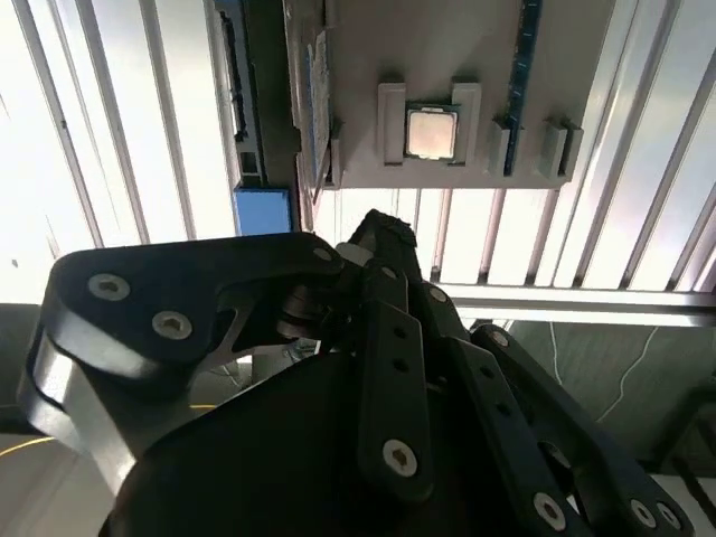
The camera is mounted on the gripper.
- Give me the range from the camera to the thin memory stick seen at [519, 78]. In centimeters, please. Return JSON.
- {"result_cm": 26.7}
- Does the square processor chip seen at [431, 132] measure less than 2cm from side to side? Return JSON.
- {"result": false}
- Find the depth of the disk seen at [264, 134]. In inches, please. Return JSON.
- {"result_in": 6.2}
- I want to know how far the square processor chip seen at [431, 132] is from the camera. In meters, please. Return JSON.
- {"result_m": 0.291}
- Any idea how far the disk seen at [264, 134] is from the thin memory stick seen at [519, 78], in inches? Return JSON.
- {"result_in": 7.2}
